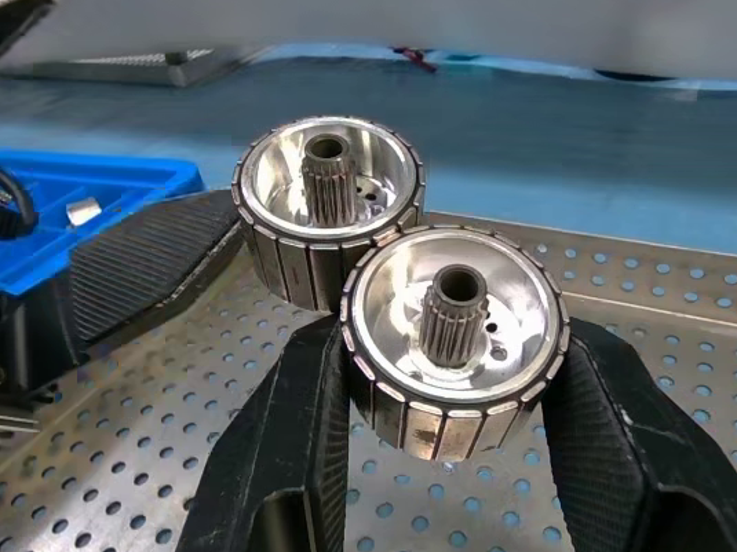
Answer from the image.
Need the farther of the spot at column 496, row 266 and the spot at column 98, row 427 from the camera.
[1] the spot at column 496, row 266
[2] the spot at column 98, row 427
[2]
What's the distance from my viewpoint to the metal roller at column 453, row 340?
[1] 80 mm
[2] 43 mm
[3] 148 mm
[1]
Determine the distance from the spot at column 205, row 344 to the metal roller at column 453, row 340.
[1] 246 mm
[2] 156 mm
[1]
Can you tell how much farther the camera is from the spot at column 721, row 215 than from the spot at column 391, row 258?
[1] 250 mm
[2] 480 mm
[1]
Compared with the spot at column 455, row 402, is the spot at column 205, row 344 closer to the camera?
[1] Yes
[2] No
[2]
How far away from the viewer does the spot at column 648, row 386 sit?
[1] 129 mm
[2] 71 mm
[2]
